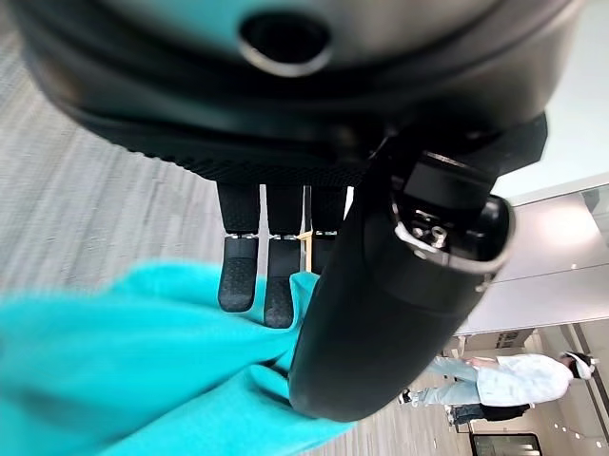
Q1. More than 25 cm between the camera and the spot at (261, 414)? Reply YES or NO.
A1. NO

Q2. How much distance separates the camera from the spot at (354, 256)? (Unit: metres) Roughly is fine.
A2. 0.06 m

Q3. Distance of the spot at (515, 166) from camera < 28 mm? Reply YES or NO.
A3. NO

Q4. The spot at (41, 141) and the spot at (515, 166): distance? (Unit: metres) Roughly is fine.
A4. 0.93 m

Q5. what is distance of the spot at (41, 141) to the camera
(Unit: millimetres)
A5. 659 mm

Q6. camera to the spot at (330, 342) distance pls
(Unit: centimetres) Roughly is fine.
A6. 8 cm

